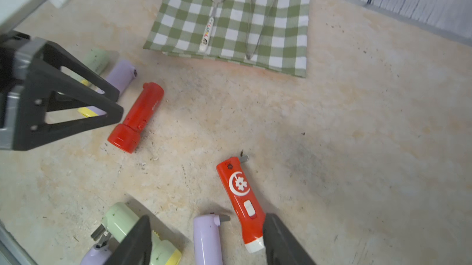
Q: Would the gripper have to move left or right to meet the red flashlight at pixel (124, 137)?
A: left
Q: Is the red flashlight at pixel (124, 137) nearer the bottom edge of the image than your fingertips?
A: no
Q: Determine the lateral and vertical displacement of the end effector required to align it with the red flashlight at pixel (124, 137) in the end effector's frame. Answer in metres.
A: 0.137 left, 0.092 down
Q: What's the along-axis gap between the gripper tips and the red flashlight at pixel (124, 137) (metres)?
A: 0.195
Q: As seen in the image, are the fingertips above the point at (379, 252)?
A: yes
